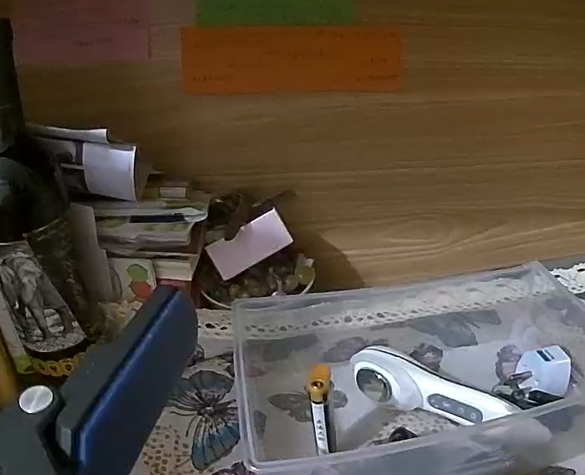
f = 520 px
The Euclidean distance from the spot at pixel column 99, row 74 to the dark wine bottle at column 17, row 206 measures nineteen centimetres.
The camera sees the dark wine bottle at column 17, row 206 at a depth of thirty centimetres.
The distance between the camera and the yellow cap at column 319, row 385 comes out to twenty-nine centimetres.
